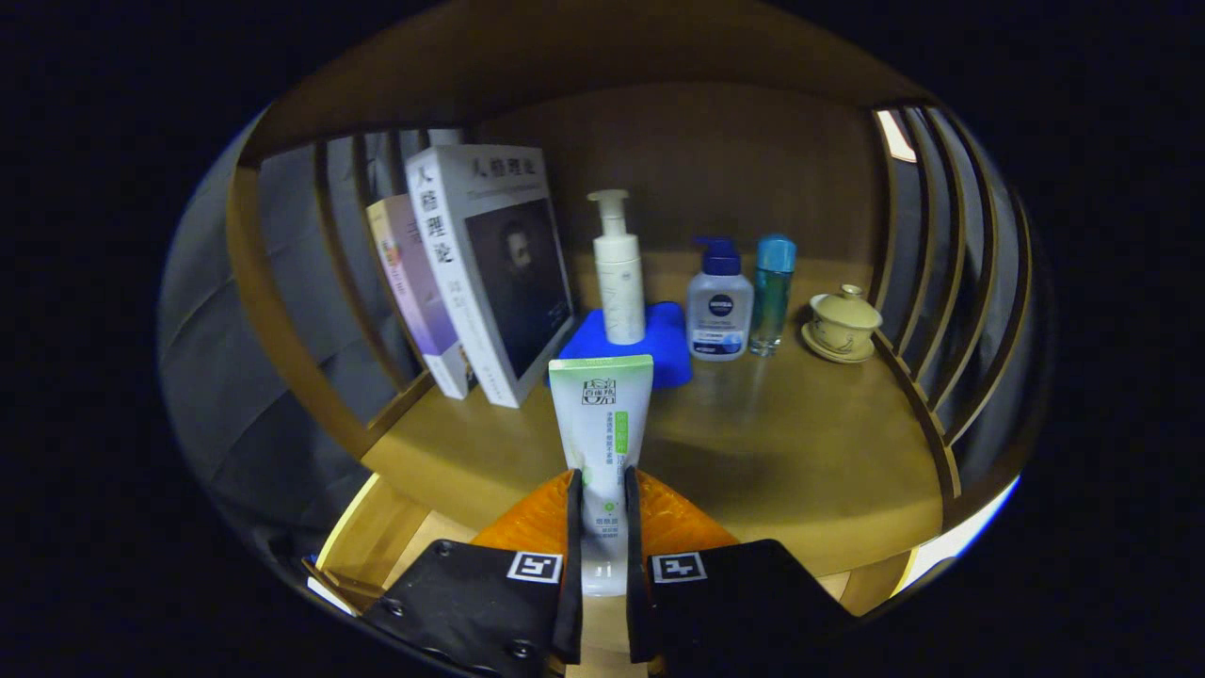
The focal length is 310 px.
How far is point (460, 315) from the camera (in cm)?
22.5
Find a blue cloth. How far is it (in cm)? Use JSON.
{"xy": [665, 345], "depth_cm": 29.5}
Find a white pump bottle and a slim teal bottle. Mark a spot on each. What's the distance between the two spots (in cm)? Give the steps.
White pump bottle: at (618, 268), depth ≈ 27.7 cm
Slim teal bottle: at (773, 291), depth ≈ 25.2 cm
Offset in the image plane ≈ 14.5 cm
Depth offset = 27.7 − 25.2 = 2.5 cm
Distance = √(offset in the image plane² + depth offset²) = √(14.5² + 2.5²) = 14.7 cm
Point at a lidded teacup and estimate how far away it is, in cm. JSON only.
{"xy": [842, 326], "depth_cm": 23.8}
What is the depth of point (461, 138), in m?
0.282
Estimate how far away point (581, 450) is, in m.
0.130
